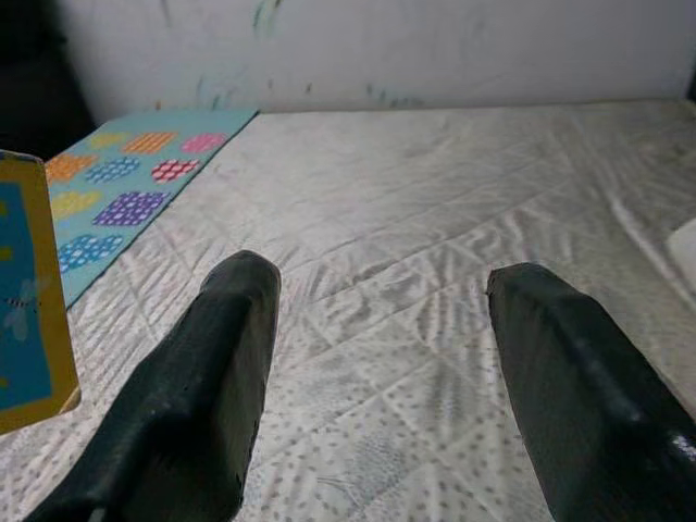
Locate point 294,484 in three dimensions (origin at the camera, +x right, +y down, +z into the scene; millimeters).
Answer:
(-53, 228, 449)

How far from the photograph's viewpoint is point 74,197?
3.333 feet

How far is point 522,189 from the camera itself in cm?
85.7

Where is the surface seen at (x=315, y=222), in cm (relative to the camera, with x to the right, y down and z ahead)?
(-5.8, -6.6, 83.5)

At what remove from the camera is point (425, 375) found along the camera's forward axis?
21.16 inches

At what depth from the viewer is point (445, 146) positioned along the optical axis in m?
1.039

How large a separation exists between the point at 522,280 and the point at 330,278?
2.008 feet

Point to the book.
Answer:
(27, 305)

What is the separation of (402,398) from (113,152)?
1.062 m

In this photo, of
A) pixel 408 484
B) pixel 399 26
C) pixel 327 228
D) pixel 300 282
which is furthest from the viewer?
pixel 399 26

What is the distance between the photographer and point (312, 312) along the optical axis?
2.107 ft

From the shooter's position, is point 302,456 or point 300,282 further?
point 300,282

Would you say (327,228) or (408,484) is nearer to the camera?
(408,484)

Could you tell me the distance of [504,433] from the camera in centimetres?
47.0

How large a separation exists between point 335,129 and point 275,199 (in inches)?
14.39

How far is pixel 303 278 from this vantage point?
705mm

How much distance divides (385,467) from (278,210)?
0.556m

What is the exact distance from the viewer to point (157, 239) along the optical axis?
0.845m
